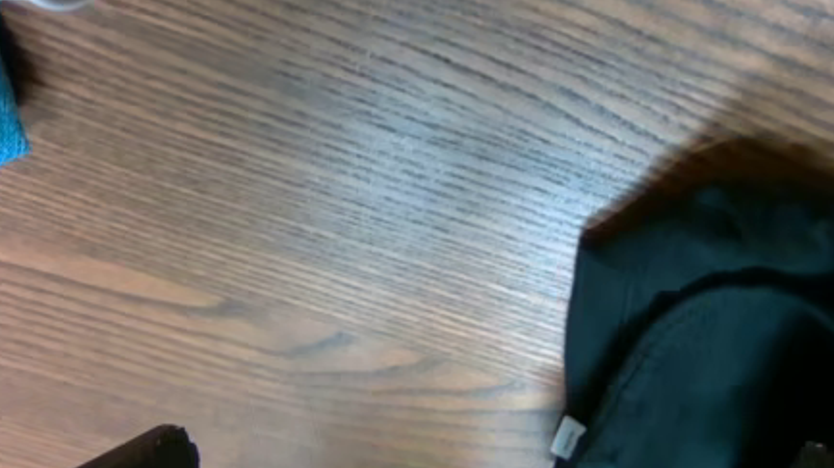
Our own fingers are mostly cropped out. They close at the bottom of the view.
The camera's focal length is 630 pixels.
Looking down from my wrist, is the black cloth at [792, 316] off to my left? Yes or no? no
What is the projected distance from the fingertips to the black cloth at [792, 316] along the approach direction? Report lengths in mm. 67
